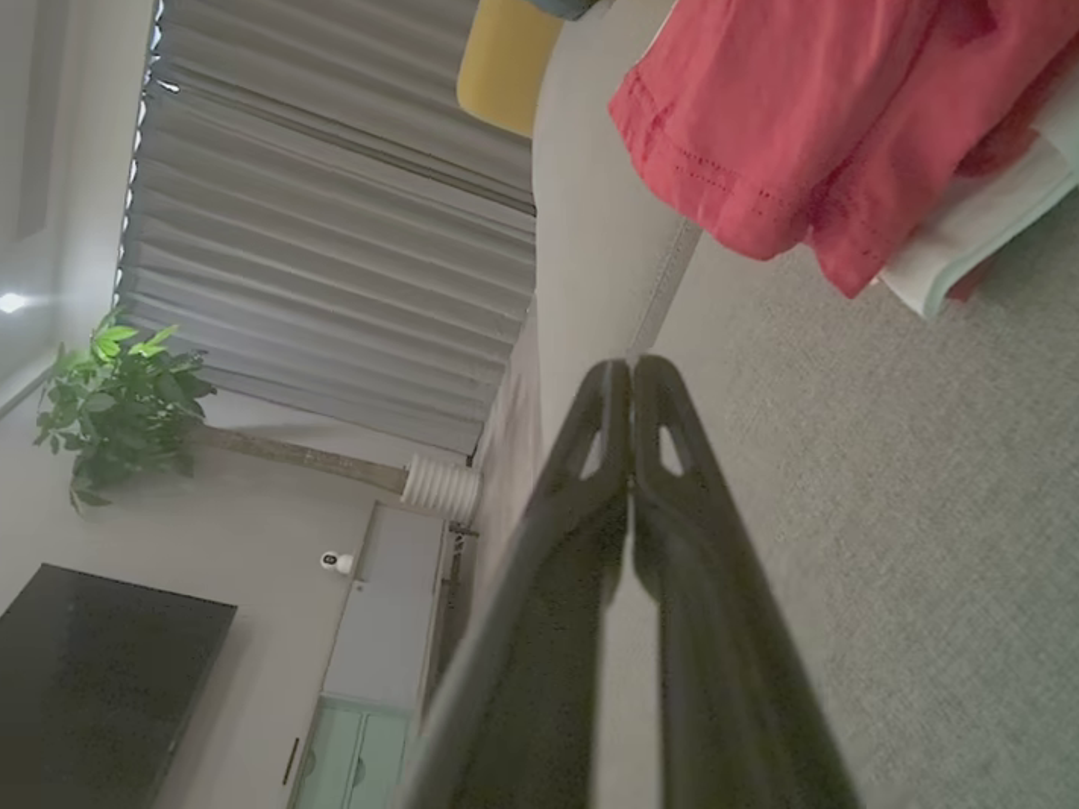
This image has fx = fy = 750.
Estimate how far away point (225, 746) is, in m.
2.470
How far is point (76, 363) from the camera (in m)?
3.276
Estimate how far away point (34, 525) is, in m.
2.922
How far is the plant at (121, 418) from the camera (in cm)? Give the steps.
True size ~ 75.1 cm
Endpoints: (96, 506), (144, 338)
Apparent size = sqrt((144 - 96)**2 + (506 - 338)**2) = 175 px
Distance from the camera = focal length * true size / apparent size = 750 * 75.1 / 175 = 321.9 cm
